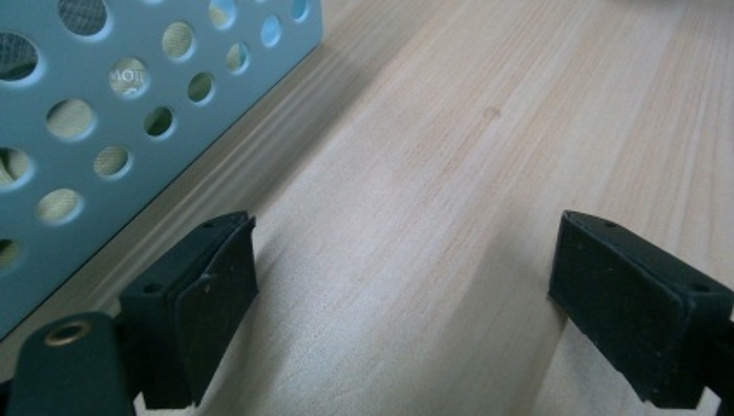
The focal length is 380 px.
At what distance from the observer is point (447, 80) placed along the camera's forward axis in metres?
0.141

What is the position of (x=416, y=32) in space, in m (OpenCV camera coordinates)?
(0.020, -0.072, 0.153)

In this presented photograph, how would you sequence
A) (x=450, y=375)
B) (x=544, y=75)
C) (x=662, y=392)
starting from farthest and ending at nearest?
(x=544, y=75), (x=450, y=375), (x=662, y=392)

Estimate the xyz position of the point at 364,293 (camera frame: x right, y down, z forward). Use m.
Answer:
(-0.001, 0.023, 0.102)

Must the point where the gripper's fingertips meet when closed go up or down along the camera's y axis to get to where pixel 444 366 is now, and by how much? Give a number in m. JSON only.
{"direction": "down", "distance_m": 0.032}

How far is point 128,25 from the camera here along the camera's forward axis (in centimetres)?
7.8

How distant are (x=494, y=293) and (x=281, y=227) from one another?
0.063 metres

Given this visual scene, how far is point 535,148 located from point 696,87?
7.5 centimetres

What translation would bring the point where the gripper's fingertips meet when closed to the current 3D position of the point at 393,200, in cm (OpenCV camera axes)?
(-0.1, -1.0, 0.2)

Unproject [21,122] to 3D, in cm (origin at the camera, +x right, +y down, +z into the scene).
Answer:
(-6.5, -1.6, 7.1)

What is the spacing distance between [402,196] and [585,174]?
0.061 m

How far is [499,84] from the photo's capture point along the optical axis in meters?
0.140

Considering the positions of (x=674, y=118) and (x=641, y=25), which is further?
(x=641, y=25)

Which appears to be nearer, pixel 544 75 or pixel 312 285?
pixel 312 285

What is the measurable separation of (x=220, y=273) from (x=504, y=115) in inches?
4.25

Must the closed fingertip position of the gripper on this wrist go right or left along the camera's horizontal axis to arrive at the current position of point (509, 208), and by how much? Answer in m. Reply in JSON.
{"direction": "right", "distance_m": 0.034}

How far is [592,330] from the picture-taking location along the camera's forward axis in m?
0.077

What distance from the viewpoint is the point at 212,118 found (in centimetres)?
11.4

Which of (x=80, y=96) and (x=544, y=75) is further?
(x=544, y=75)

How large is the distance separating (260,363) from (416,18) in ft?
0.468

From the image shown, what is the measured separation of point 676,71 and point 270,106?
15.6 cm

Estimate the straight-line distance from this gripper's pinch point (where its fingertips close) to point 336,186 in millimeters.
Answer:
24

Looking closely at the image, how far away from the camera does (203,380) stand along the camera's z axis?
0.066 metres

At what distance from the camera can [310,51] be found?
0.465 ft

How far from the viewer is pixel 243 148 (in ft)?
0.404

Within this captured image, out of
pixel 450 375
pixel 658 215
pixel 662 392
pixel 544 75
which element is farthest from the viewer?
pixel 544 75

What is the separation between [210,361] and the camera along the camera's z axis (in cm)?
6.9
